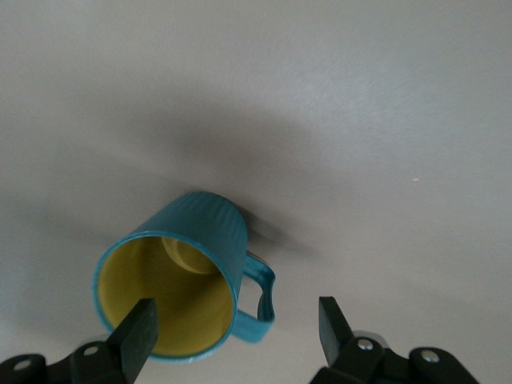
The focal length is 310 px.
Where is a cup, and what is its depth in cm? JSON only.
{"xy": [186, 259], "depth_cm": 25.7}
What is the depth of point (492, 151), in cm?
22.1
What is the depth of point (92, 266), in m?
0.268
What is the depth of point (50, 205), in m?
0.257
